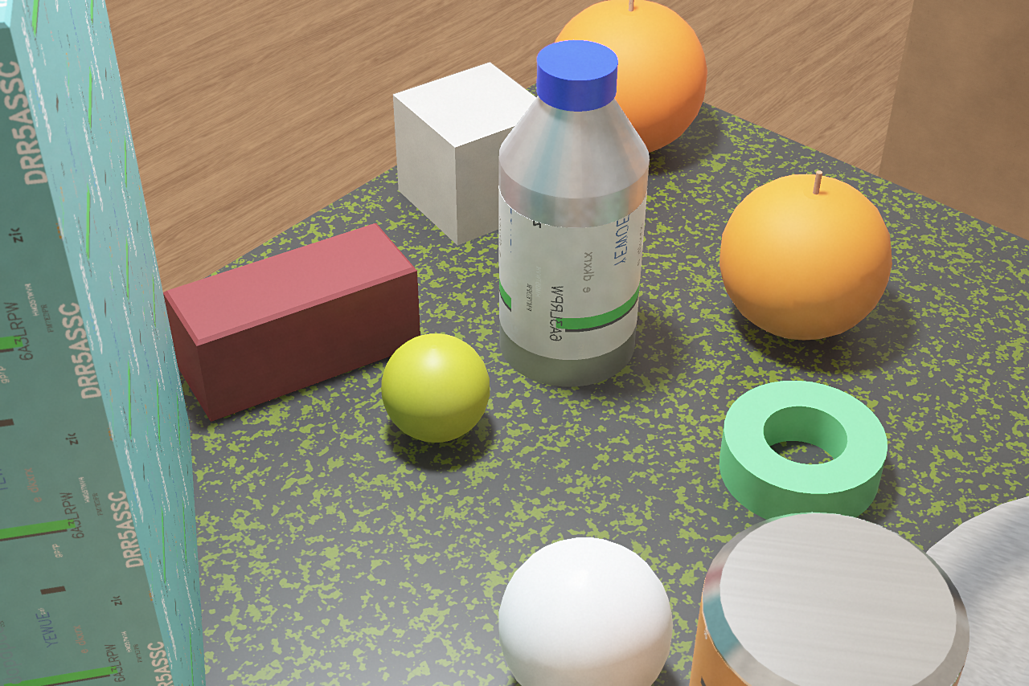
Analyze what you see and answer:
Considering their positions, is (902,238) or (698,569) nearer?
(698,569)

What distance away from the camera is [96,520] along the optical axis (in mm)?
334

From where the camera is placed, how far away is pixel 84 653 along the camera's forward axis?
14.28 inches

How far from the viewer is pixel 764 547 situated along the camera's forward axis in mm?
369

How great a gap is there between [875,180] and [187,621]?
423mm

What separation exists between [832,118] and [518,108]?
6.258 feet

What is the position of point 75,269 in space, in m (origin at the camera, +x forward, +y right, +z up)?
(0.295, -0.091, 0.015)

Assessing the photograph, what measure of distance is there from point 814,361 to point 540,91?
17.4cm

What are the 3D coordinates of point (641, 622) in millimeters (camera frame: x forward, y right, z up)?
(444, 39, -87)

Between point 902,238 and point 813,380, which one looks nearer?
point 813,380

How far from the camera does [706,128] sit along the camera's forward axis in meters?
0.75

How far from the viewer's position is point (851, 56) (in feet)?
8.63

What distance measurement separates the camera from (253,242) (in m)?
2.19

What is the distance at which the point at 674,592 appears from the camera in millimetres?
513

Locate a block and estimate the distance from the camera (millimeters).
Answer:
(457,147), 635 millimeters

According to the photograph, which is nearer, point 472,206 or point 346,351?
point 346,351

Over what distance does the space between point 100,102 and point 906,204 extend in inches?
16.88

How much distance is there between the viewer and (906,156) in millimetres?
1815
